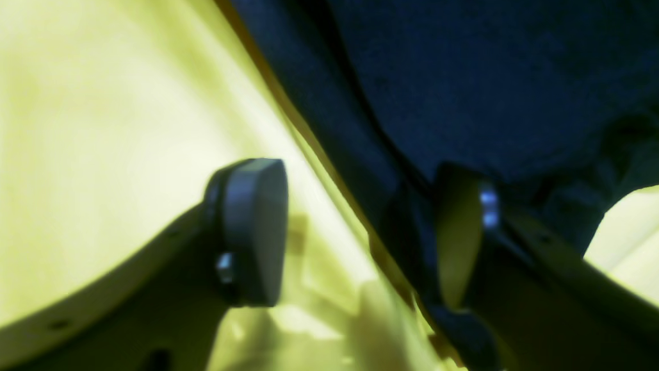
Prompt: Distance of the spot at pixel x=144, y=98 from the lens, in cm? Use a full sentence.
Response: Measured from the camera, the spot at pixel x=144, y=98 is 16.9 centimeters away.

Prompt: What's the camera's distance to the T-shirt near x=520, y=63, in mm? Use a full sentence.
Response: Relative to the camera, the T-shirt near x=520, y=63 sits at a depth of 179 millimeters.

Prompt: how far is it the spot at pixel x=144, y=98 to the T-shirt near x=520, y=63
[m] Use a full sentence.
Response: Going straight from the spot at pixel x=144, y=98 to the T-shirt near x=520, y=63 covers 0.187 meters.

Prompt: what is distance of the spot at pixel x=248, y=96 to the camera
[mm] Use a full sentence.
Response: The camera is separated from the spot at pixel x=248, y=96 by 174 millimeters.

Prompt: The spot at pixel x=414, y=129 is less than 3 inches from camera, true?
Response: Nope.

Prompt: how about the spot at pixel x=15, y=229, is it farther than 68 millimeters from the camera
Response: Yep.

